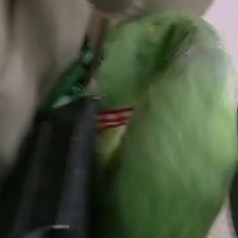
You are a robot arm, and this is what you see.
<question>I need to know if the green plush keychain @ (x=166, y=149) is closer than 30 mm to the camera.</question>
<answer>No.</answer>
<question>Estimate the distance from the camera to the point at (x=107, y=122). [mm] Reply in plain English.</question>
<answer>Looks like 86 mm.</answer>
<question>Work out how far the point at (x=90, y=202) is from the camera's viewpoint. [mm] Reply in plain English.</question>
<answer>The point at (x=90, y=202) sits about 71 mm away.</answer>
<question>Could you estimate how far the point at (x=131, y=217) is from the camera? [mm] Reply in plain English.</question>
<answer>That's 67 mm.</answer>
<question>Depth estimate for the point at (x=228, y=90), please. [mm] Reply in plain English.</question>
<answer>Close to 71 mm.</answer>
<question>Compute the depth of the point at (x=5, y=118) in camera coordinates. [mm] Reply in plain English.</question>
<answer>Roughly 72 mm from the viewpoint.</answer>
